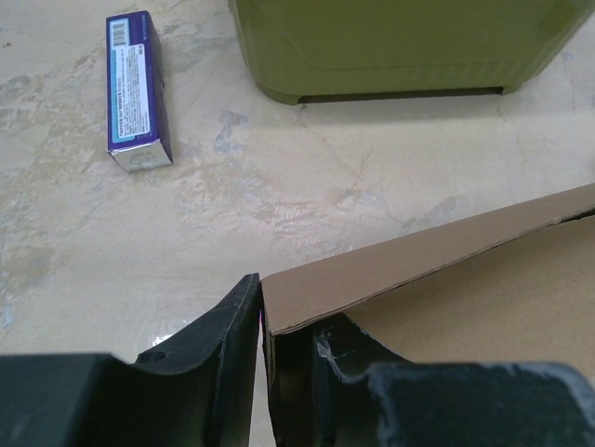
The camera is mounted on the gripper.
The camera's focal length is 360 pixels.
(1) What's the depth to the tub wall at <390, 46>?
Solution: The depth at the tub wall at <390, 46> is 32.5 centimetres.
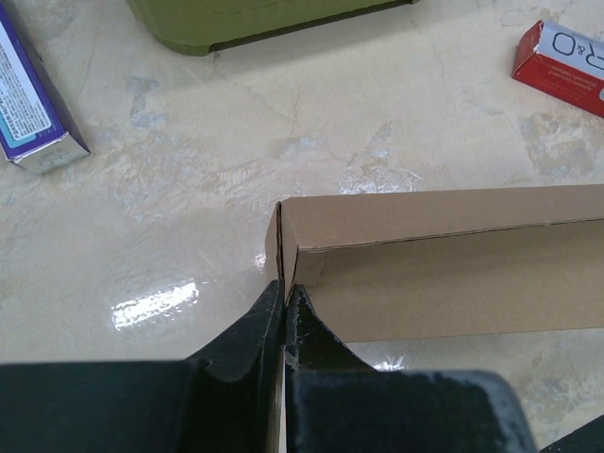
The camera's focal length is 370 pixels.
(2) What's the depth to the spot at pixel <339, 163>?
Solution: The depth at the spot at pixel <339, 163> is 36.3 centimetres.
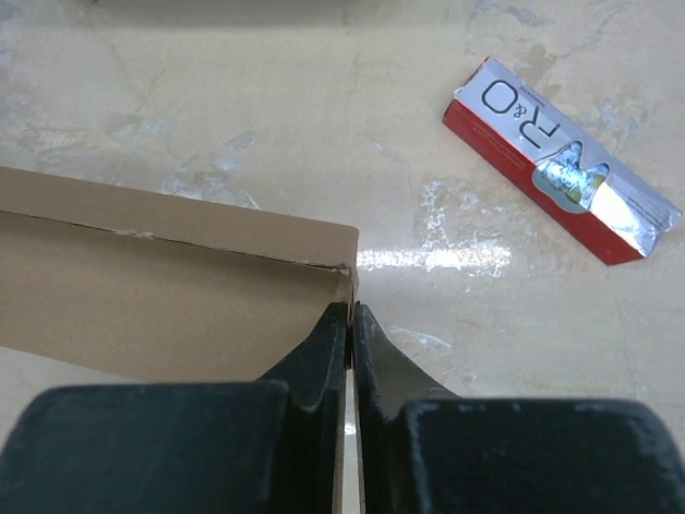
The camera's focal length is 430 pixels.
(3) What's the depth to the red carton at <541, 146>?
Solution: The depth at the red carton at <541, 146> is 31.5 centimetres.
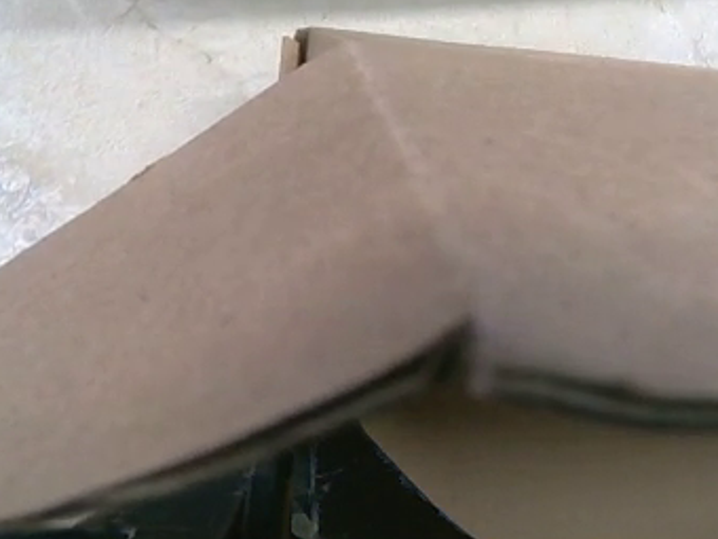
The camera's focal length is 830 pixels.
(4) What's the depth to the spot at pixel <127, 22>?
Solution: The depth at the spot at pixel <127, 22> is 31.5 centimetres.
